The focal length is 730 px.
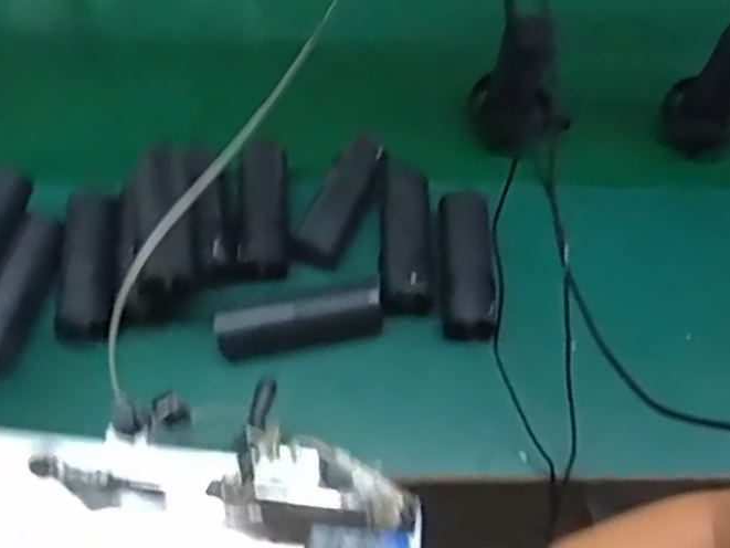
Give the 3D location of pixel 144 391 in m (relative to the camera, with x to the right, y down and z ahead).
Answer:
(-0.199, 0.106, 0.674)

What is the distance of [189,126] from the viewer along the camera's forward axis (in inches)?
59.73

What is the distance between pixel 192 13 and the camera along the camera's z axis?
1351 millimetres

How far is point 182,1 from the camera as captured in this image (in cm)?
134.1

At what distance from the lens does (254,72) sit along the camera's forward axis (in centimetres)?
139.5

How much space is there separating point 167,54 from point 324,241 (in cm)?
83.2

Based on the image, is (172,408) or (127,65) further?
(127,65)

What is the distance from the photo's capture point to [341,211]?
79.0 centimetres

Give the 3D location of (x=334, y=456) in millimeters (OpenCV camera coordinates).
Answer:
(-20, 118, 473)

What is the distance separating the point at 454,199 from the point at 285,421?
0.294 meters

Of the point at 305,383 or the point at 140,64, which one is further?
the point at 140,64

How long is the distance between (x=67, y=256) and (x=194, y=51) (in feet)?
2.519

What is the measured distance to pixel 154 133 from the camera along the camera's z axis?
1.539m

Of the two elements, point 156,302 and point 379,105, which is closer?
point 156,302

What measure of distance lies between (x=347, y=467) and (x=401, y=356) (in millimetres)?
286

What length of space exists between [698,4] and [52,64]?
122.0 centimetres

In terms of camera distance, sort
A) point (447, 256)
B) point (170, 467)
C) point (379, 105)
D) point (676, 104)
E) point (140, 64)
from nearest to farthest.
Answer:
1. point (170, 467)
2. point (447, 256)
3. point (676, 104)
4. point (379, 105)
5. point (140, 64)

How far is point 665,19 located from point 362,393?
93.8cm

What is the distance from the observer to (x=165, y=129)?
4.999ft

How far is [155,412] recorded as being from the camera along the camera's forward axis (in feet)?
2.023

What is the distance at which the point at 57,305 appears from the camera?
0.737 metres

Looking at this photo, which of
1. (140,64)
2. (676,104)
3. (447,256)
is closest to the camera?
(447,256)

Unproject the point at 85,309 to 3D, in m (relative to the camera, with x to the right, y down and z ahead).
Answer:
(-0.273, 0.035, 0.735)
